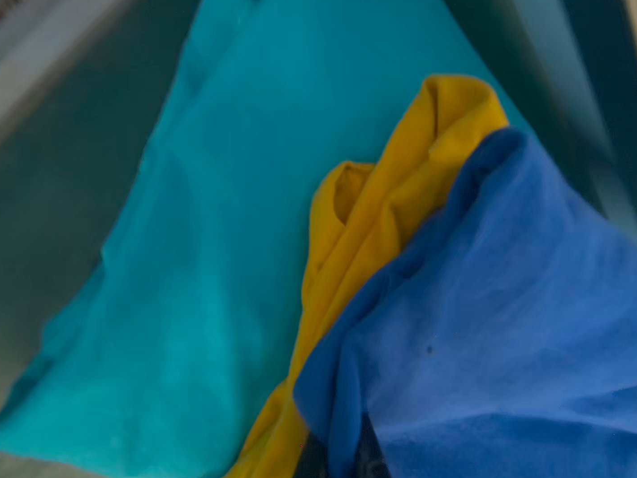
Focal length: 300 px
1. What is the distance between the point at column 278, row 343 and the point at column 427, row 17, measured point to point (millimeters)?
Straight line: 147 mm.
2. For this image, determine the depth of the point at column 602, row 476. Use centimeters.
Roughly 11.6 cm from the viewpoint.
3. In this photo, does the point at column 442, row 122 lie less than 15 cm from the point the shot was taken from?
yep
